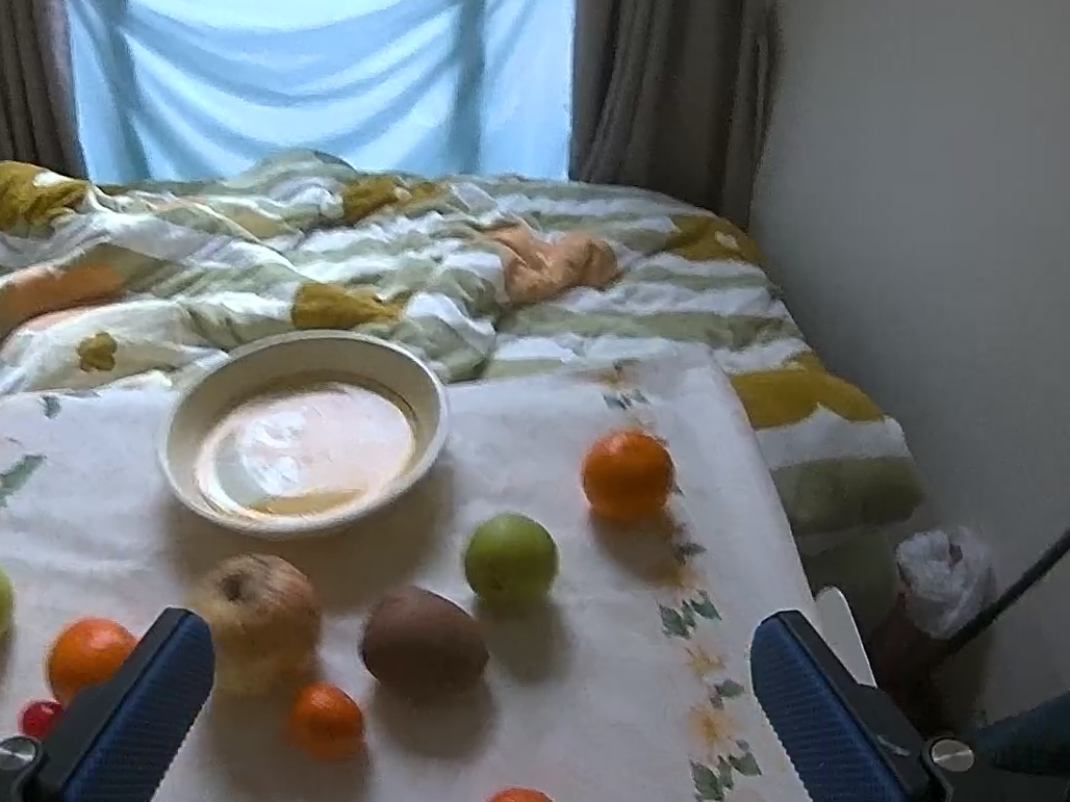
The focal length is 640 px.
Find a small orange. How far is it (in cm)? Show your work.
Pixel: (625, 470)
Opposite edges: (582, 475), (672, 475)
Span in pixels = 672 - 582 = 90 px
Real span ≈ 5.6 cm
Distance from the camera = focal length × real span / span in pixels = 640 × 5.6 / 90 = 39.8 cm
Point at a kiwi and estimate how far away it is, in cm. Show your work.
Pixel: (423, 644)
Opposite edges: (369, 618), (480, 676)
Span in pixels = √((480 - 369)² + (676 - 618)²) = 125 px
Real span ≈ 6.2 cm
Distance from the camera = focal length × real span / span in pixels = 640 × 6.2 / 125 = 31.7 cm
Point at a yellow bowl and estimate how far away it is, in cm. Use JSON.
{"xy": [307, 433], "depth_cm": 44.5}
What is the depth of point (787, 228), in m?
1.198
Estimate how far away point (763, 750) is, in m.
0.281
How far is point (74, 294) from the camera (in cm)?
88.5
